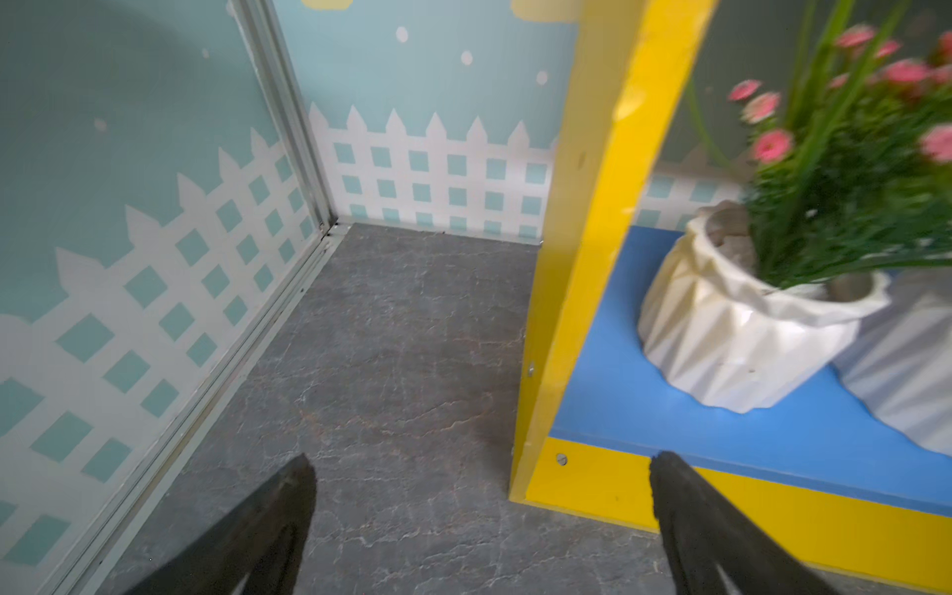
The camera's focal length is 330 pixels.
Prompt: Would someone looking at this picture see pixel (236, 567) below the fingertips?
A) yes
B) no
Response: A) yes

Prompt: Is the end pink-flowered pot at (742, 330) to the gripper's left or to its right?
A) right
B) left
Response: A) right

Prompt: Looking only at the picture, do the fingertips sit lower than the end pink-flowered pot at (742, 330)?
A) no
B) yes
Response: B) yes

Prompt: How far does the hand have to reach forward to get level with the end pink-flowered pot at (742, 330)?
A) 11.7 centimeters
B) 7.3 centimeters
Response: B) 7.3 centimeters

